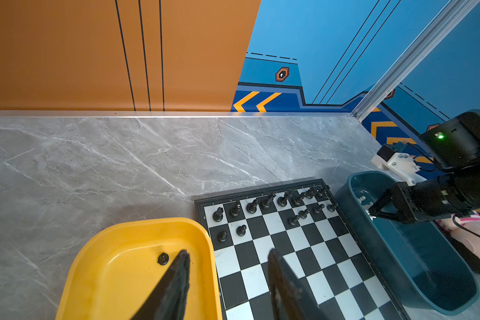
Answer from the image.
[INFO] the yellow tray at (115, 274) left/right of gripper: Left.
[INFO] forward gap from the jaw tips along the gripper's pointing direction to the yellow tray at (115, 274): 98 mm.
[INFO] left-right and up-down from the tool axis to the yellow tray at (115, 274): Left: 158 mm / down: 164 mm.
